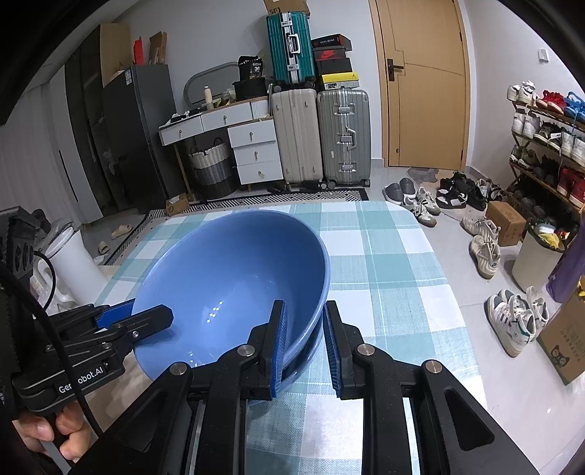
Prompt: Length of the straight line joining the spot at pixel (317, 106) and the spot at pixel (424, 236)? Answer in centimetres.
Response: About 147.7 cm apart.

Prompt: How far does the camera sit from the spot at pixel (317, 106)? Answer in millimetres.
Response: 1439 mm.

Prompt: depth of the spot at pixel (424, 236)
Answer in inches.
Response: It's 16.7 in away.

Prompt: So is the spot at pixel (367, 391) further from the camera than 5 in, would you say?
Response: nope

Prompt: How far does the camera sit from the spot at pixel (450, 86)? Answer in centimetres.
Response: Close to 147.2 cm.

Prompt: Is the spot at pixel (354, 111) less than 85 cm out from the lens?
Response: nope

